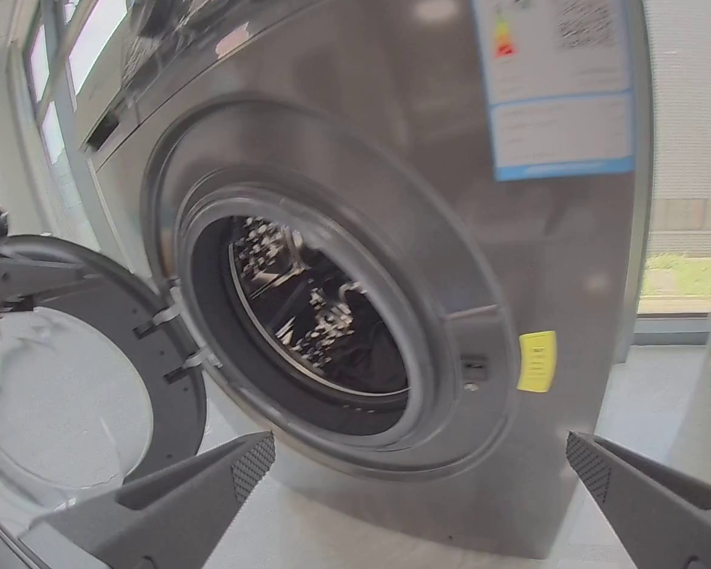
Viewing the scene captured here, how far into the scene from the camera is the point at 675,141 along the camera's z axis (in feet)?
1.374

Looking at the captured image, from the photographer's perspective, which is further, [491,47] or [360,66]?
[360,66]

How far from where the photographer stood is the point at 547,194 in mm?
127

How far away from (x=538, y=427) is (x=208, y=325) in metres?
0.381

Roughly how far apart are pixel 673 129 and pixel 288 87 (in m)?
0.777

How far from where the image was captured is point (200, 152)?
0.235 m

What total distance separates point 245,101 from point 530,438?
322 millimetres

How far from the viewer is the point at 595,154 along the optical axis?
10.6cm

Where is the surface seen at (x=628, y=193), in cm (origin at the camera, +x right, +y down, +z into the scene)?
(12.2, -4.2, 10.5)

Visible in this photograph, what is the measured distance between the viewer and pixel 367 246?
0.664ft

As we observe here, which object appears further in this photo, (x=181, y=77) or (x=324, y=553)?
(x=324, y=553)

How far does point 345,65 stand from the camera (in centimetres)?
14.3

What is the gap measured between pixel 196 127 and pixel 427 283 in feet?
0.690

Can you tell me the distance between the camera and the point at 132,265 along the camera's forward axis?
42.2 centimetres

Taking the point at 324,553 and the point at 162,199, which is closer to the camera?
the point at 162,199

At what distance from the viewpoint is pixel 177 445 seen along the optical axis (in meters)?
0.428

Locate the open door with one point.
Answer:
[74, 393]

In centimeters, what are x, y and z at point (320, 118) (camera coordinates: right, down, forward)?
(-2.2, -9.3, 16.7)
